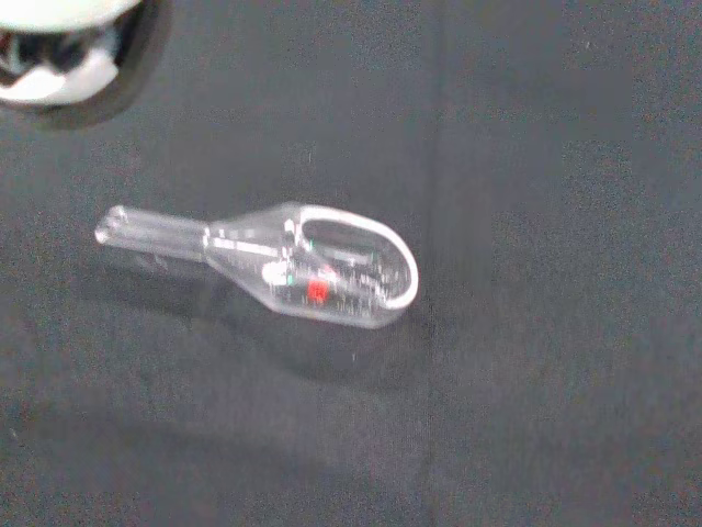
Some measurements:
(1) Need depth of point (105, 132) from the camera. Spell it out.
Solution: Two hundred seventy-one millimetres
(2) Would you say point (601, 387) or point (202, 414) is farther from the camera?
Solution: Point (601, 387)
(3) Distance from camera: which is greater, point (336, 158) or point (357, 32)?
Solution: Point (357, 32)
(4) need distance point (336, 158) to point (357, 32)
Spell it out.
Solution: One hundred millimetres
